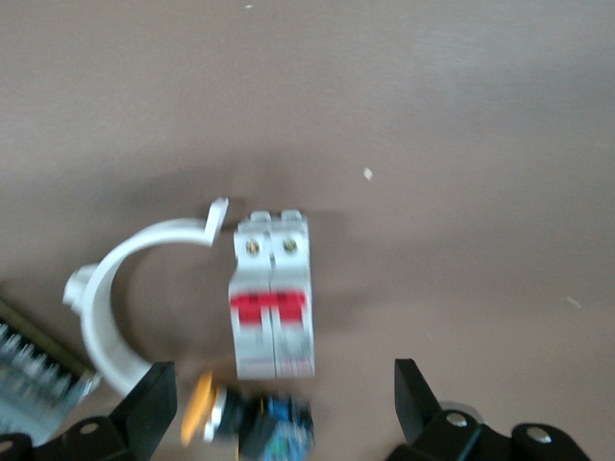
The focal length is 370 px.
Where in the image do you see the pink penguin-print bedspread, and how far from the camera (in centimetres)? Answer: I don't see the pink penguin-print bedspread anywhere in the frame.
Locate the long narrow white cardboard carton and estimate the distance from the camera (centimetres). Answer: I don't see a long narrow white cardboard carton.
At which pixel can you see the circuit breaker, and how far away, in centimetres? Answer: (274, 297), 15.8 centimeters
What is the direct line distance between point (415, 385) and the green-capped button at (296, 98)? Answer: I can't spot any green-capped button.
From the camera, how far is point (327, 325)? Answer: around 23.7 centimeters
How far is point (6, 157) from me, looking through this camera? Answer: around 20.5 centimeters
